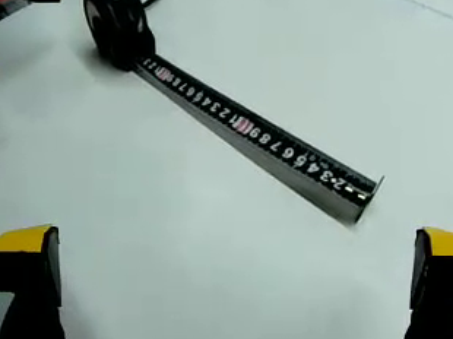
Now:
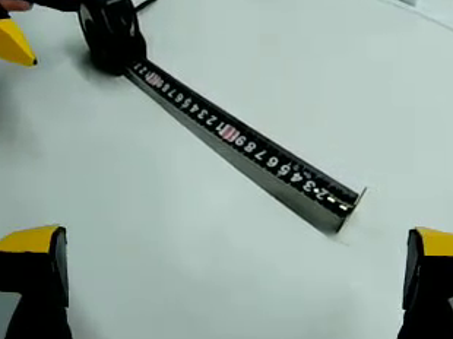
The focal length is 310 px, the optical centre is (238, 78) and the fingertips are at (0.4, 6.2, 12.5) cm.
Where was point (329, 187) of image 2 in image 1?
[347, 177]
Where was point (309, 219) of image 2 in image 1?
[326, 210]
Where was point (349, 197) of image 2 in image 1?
[367, 186]
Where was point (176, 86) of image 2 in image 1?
[186, 80]
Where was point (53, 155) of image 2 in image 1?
[56, 152]
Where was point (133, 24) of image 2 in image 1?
[141, 19]
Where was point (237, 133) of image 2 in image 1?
[251, 125]
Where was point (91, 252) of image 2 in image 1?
[91, 249]
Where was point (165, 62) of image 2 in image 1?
[174, 56]
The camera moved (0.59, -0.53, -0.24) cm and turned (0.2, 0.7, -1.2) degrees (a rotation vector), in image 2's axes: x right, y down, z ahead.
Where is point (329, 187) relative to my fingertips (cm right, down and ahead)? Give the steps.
Match in image 1: (347, 177)
Lens distortion: large, but it mostly cancels out here
Without the rotation = (347, 177) rotated by (-0.2, -0.7, 1.2) degrees = (341, 180)
Parallax in x = 341 - 329 = 12 px
Pixels from centre = 341 - 238 = 103 px
Depth = (focal length * move right - pixels from centre * move ahead) / parallax = (310 * 0.59 - 103 * (-0.24)) / 12 = (182.9 - (-24.72)) / 12 = 207.62 / 12 = 17.3 cm
Right of the camera ≈ 5.5 cm
Down from the camera ≈ 6.6 cm
Offset = (right, down, depth) - fingertips = (5.5, 6.6, 17.3) - (0.4, 6.2, 12.5) = (5.1, 0.4, 4.8) cm
Would closing now pinch that exact spot? no
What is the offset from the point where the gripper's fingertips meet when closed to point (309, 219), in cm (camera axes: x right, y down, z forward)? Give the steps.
Match in image 1: (326, 210)
Lens distortion: too large to triangulate
Depth ≈ 17.3 cm
Right of the camera ≈ 4.3 cm
Down from the camera ≈ 8.7 cm
Offset = (right, down, depth) - fingertips = (4.3, 8.7, 17.3) - (0.4, 6.2, 12.5) = (3.9, 2.5, 4.8) cm
Would closing now pinch that exact spot? no
